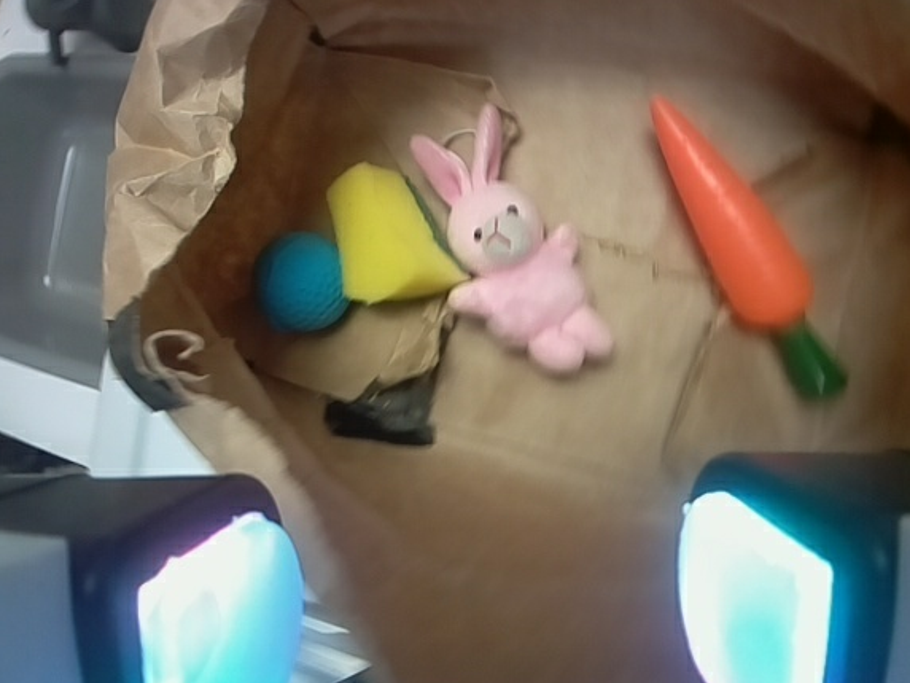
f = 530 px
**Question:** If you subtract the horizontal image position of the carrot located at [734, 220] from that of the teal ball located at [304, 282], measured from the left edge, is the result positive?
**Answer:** No.

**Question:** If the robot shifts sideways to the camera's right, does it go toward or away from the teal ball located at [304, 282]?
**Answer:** Away from.

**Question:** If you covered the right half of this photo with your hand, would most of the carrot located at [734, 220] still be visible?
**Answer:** No.

